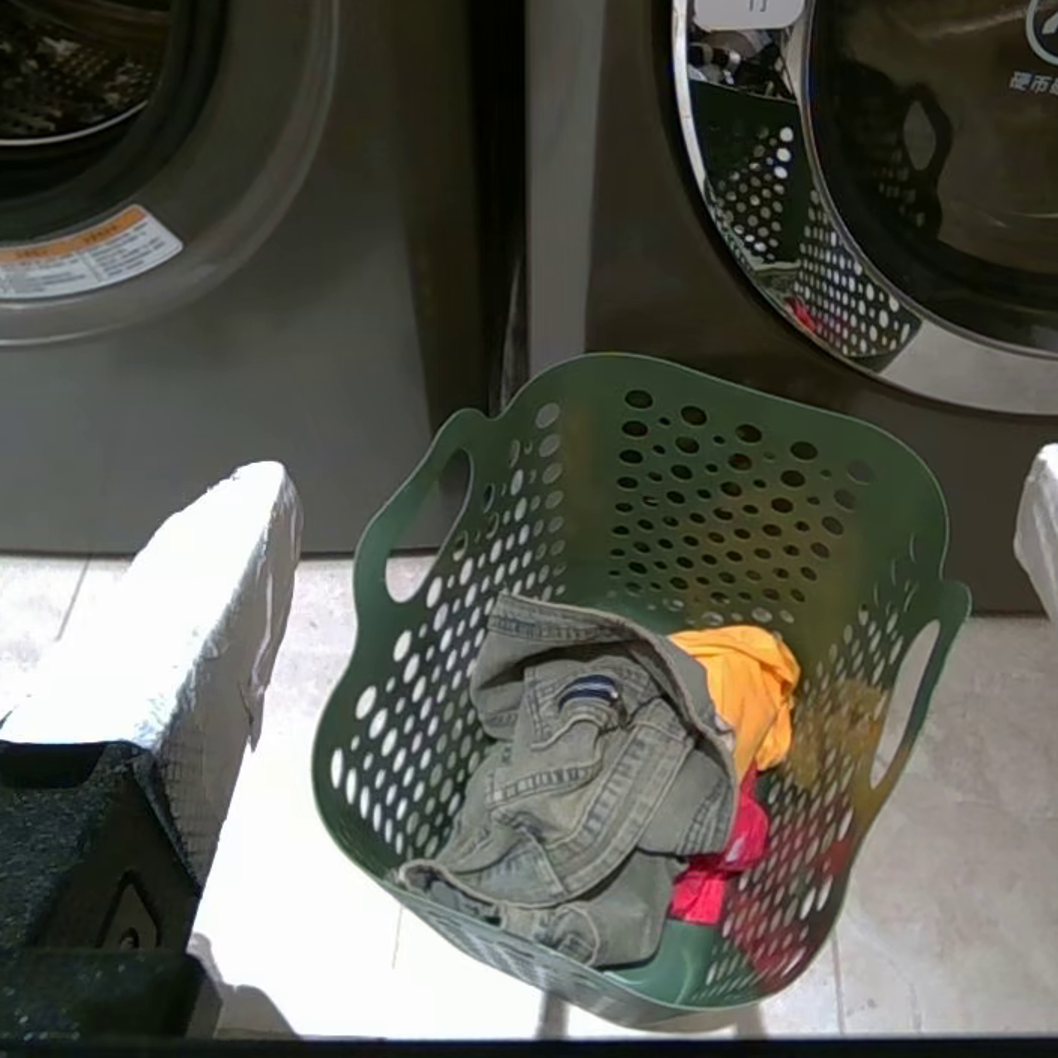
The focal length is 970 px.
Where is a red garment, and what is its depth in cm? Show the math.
Location: (708, 890)
Edges: (686, 920), (760, 805)
Span in pixels = √((760 − 686)² + (920 − 805)²) = 137 px
Real span ≈ 10.9 cm
Depth = focal length × real span / span in pixels = 970 × 10.9 / 137 = 77.2 cm
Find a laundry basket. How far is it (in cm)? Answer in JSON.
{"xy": [689, 504], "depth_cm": 75.9}
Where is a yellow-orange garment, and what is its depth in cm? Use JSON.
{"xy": [741, 654], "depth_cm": 76.0}
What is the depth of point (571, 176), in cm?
57.1
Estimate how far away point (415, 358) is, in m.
0.710
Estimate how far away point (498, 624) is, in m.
0.685
